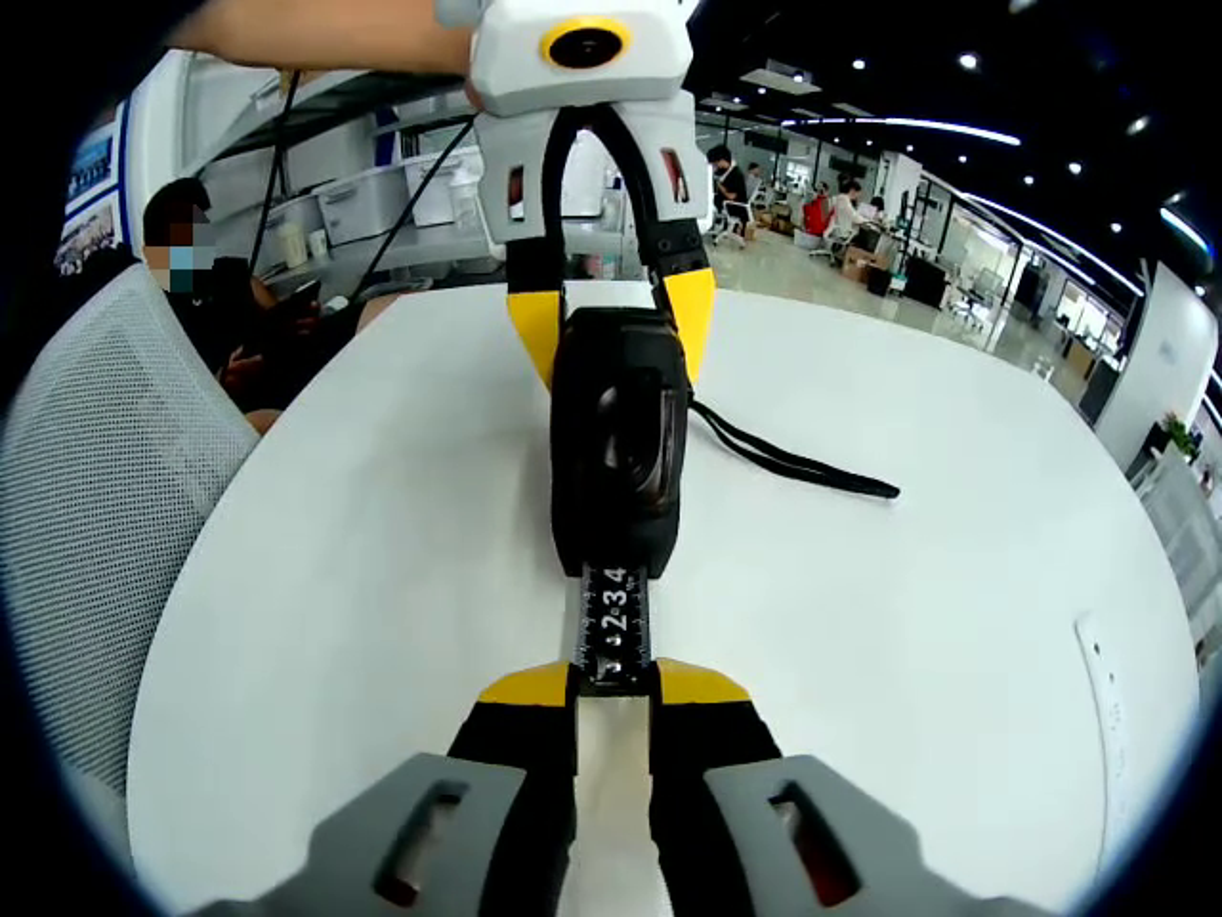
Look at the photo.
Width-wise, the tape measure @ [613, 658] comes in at 0.022 m.
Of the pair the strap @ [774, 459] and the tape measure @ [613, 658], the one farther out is the strap.
